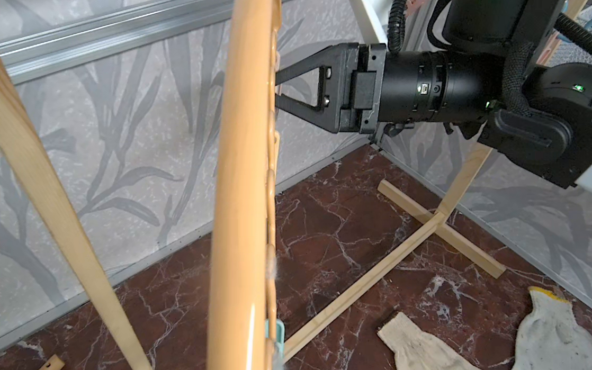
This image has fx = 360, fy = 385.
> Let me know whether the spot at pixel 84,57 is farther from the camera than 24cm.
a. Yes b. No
a. Yes
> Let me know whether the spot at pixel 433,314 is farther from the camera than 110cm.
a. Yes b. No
b. No
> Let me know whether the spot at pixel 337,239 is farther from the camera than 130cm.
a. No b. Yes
a. No
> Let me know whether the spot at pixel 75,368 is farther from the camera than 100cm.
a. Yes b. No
b. No
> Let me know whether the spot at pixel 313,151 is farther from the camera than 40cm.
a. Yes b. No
a. Yes
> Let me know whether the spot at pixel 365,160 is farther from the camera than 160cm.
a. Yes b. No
b. No
